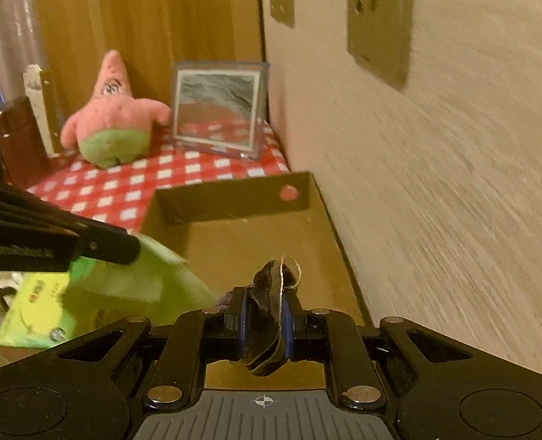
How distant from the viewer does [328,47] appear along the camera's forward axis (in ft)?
0.945

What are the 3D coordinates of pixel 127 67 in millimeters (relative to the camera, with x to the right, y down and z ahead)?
(-319, -341, 655)

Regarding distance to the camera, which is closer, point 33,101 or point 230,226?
point 230,226

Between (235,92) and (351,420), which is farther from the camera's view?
(235,92)

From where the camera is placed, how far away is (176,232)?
1.494 ft

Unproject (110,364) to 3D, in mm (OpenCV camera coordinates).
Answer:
(-34, 31, 62)

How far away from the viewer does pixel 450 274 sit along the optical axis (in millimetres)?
155

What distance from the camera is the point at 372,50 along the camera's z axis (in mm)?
192

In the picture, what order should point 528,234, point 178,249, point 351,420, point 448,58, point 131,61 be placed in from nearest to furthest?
point 351,420, point 528,234, point 448,58, point 178,249, point 131,61

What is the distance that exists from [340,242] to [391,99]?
18.9 centimetres

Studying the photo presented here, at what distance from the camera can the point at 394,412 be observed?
5.3 cm

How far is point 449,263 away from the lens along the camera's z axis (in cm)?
15.5

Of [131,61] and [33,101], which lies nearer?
[131,61]

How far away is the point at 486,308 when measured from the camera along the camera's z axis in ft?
0.409

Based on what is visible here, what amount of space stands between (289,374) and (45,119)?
50.29 inches

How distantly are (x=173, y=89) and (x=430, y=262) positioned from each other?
1.986 feet

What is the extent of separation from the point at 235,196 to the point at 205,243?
0.248 feet

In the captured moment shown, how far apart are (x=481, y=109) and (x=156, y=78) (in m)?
0.720

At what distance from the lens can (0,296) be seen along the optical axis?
29.6 cm

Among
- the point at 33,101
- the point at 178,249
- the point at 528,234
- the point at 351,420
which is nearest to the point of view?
the point at 351,420

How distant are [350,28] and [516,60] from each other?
0.155 meters

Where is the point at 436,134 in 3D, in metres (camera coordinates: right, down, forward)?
(0.083, -0.042, 0.152)

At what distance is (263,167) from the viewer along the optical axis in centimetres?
58.7
